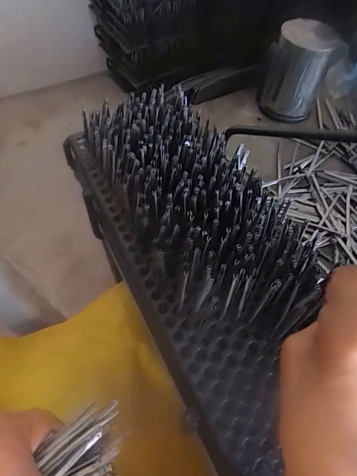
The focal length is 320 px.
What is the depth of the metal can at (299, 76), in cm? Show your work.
Endpoints: (322, 22), (269, 118)
Actual size ≈ 15.2 cm
Apparent size = √((322 − 269)² + (118 − 22)²) = 110 px
Distance = focal length × actual size / apparent size = 320 × 15.2 / 110 = 44.2 cm
